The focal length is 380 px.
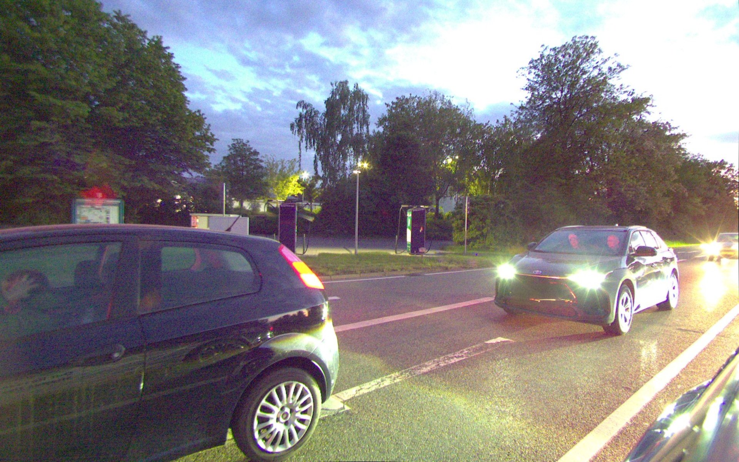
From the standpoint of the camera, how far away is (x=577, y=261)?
19.1ft

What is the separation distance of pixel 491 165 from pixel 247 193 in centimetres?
3338

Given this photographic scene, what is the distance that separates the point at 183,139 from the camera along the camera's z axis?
20.3 metres

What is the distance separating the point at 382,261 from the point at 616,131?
100.0 ft

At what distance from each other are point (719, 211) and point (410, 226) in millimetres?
73061

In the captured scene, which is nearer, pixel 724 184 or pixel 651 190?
pixel 651 190

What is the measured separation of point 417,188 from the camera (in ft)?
123

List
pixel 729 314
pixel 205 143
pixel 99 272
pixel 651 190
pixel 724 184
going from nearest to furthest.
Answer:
pixel 99 272
pixel 729 314
pixel 205 143
pixel 651 190
pixel 724 184

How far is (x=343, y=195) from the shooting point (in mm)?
35196

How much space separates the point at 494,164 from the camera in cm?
5357

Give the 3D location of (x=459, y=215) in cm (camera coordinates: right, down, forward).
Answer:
(591, -65, 2381)

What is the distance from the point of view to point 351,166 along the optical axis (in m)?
35.4

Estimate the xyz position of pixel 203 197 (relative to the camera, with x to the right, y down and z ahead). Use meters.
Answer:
(-15.77, -2.72, 37.32)

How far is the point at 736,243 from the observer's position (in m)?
19.5

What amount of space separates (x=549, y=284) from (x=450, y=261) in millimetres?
10253

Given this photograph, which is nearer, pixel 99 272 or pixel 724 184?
pixel 99 272

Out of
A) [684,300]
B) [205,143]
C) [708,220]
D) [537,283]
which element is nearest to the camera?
[537,283]

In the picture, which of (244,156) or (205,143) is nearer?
(205,143)

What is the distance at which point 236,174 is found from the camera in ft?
155

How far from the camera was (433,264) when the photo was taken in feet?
46.4

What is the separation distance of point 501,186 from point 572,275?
54.8 m

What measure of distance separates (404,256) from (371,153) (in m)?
21.6

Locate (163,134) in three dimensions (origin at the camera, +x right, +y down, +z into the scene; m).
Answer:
(-10.24, -4.51, 19.44)
